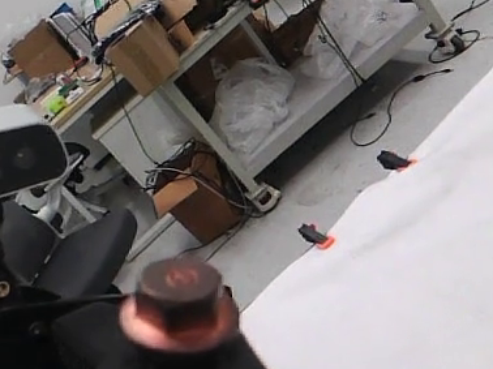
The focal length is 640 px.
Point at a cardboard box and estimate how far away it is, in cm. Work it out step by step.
Pixel: (145, 56)
Endpoints: (127, 33), (164, 78)
Span in pixels = √((164 − 127)² + (78 − 33)²) = 58 px
True span ≈ 21.2 cm
Depth = focal length × true span ÷ span in pixels = 640 × 21.2 ÷ 58 = 233.9 cm
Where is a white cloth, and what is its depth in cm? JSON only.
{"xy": [420, 337], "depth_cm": 51.3}
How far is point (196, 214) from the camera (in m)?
2.65
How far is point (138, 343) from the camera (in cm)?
10.2
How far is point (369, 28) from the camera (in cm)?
261.6
